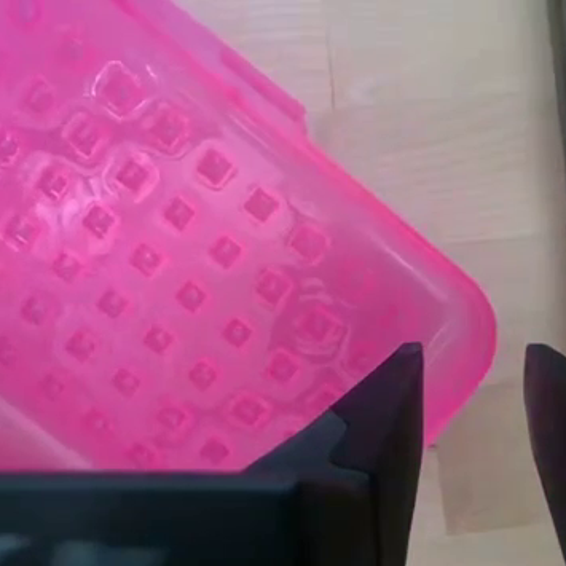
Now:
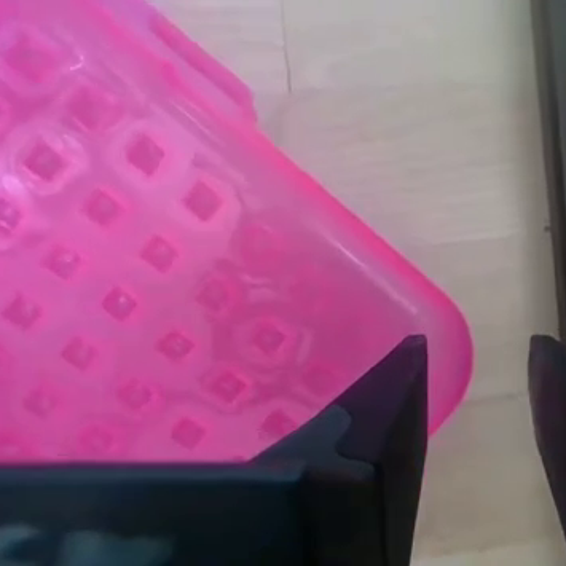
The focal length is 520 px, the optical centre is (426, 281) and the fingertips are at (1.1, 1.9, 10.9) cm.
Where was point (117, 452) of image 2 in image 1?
[185, 427]
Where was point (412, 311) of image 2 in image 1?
[445, 302]
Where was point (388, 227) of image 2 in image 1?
[425, 226]
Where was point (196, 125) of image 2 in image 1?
[257, 140]
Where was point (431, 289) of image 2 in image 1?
[464, 282]
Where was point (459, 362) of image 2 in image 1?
[483, 348]
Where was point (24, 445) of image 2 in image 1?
[111, 419]
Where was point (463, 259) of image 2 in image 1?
[494, 255]
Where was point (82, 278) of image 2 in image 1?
[161, 274]
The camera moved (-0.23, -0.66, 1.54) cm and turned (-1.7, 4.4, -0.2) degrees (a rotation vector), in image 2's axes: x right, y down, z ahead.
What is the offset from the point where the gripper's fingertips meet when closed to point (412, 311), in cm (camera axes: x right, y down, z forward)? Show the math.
Match in image 1: (445, 302)
Lens distortion: small
Without the rotation = (445, 302) rotated by (1.7, -4.4, 0.2) degrees = (405, 287)
Shift in y = 287 - 311 = -24 px
Pixels from centre = 287 - 281 = 6 px
Depth = (focal length * move down - pixels from centre * move ahead) / shift = (520 * (-0.66) - 6 * 1.54) / (-24) = (-343.2 - 9.24) / (-24) = -352.44 / (-24) = 14.7 cm
Right of the camera = (x - centre x) * depth / focal length = (412 - 426) * 14.7 / 520 = -0.4 cm
Down from the camera = (y - centre y) * depth / focal length = (311 - 281) * 14.7 / 520 = 0.8 cm
Offset = (right, down, depth) - fingertips = (-0.4, 0.8, 14.7) - (1.1, 1.9, 10.9) = (-1.5, -1.1, 3.8) cm
Between the fingers? no
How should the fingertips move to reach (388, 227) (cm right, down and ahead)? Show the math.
Match in image 1: (425, 226)
Lens distortion: small
Without the rotation = (425, 226) rotated by (1.7, -4.4, 0.2) degrees = (385, 210)
Shift in y = 210 - 227 = -17 px
Pixels from centre = 210 - 281 = -71 px
Depth = (focal length * move down - pixels from centre * move ahead) / shift = (520 * (-0.66) - (-71) * 1.54) / (-17) = (-343.2 - (-109.34)) / (-17) = -233.86 / (-17) = 13.8 cm
Right of the camera = (x - centre x) * depth / focal length = (388 - 426) * 13.8 / 520 = -1.0 cm
Down from the camera = (y - centre y) * depth / focal length = (227 - 281) * 13.8 / 520 = -1.4 cm
Offset = (right, down, depth) - fingertips = (-1.0, -1.4, 13.8) - (1.1, 1.9, 10.9) = (-2.1, -3.3, 2.9) cm
Between the fingers? no
